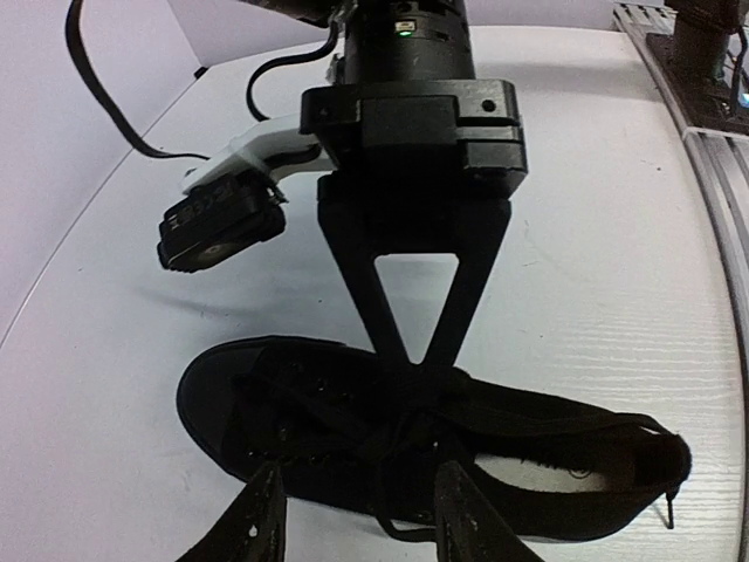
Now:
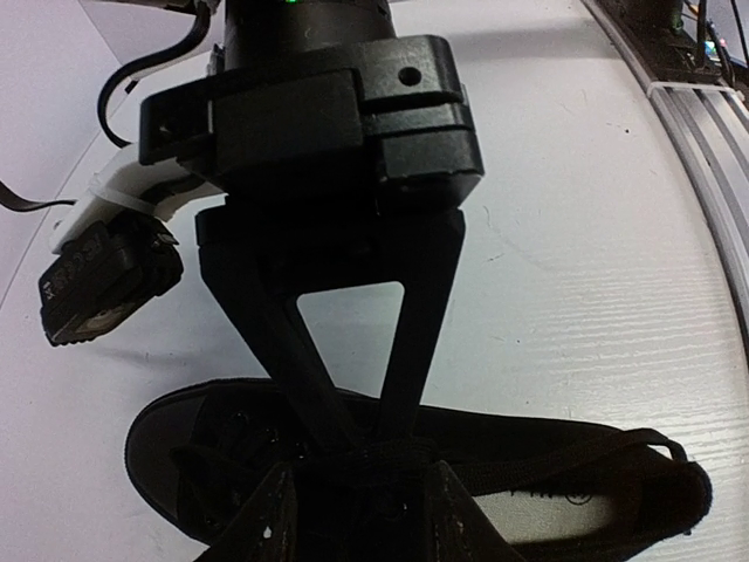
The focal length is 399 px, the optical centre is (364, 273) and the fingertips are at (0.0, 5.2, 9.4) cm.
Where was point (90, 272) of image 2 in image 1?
[219, 210]
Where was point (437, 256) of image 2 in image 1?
[492, 232]
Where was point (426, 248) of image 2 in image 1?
[485, 224]
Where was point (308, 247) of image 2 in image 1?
[401, 207]
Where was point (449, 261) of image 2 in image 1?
[496, 237]
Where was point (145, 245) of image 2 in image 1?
[265, 197]
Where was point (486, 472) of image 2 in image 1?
[503, 418]
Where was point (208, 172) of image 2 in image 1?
[340, 148]
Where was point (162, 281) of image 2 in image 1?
[270, 229]
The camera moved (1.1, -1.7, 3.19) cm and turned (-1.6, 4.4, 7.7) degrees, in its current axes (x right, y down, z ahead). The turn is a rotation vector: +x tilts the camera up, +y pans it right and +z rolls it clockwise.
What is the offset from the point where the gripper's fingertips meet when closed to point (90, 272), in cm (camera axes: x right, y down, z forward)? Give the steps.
In image 1: (219, 210)
Lens distortion: too large to triangulate
Depth ≈ 10.1 cm
Right of the camera ≈ -8.3 cm
Down from the camera ≈ -0.1 cm
Offset = (right, down, depth) - fingertips = (-8.3, -0.1, 10.1) - (0.0, 5.2, 9.4) = (-8.3, -5.3, 0.7) cm
Between the fingers? no
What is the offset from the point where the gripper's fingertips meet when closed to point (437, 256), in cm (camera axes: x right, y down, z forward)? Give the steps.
In image 1: (492, 232)
Lens distortion: small
With the camera's turn undone = (492, 232) rotated by (1.6, -4.4, -7.7) degrees = (452, 207)
Parallax in y = 207 - 256 = -49 px
Pixels from centre = 207 - 273 = -66 px
Depth = (focal length · move down - pixels from centre · move ahead) / parallax = (399 · (-1.7) - (-66) · 3.19) / (-49) = (-678.3 - (-210.54)) / (-49) = -467.76 / (-49) = 9.5 cm
Right of the camera = (x - centre x) · depth / focal length = (437 - 364) · 9.5 / 399 = 1.7 cm
Down from the camera = (y - centre y) · depth / focal length = (256 - 273) · 9.5 / 399 = -0.4 cm
Offset = (right, down, depth) - fingertips = (1.7, -0.4, 9.5) - (0.0, 5.2, 9.4) = (1.7, -5.6, 0.1) cm
Between the fingers? no
